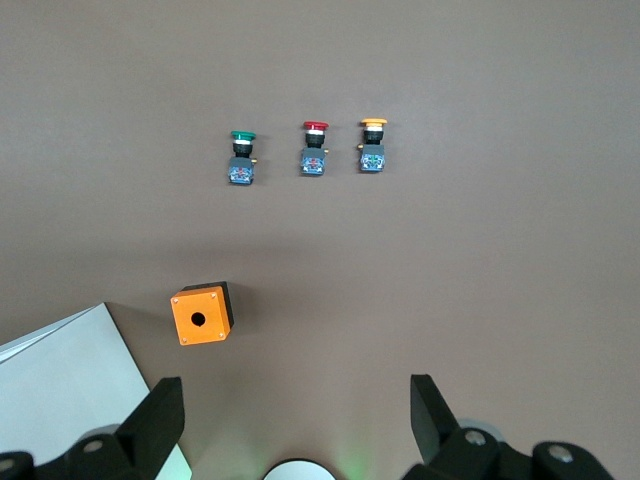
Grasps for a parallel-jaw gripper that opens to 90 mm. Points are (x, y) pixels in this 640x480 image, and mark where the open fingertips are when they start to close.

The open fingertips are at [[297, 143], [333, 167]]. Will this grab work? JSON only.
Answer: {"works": true}

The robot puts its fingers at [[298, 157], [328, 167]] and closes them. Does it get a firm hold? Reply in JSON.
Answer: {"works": true}

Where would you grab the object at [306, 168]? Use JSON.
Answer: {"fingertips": [[297, 147], [334, 150]]}

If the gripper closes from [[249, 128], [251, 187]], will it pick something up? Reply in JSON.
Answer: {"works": true}

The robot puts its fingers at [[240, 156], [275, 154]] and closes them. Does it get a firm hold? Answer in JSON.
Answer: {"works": false, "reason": "finger_hits_object"}

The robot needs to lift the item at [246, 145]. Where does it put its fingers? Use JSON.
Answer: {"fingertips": [[227, 157], [260, 158]]}

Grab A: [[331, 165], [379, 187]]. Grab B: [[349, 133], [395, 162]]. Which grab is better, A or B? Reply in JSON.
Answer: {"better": "B", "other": "misses"}

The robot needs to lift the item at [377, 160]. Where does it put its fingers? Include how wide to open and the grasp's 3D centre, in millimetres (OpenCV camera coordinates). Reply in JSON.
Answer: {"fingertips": [[354, 145], [388, 146]], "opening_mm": 52, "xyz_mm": [75, -147, 594]}

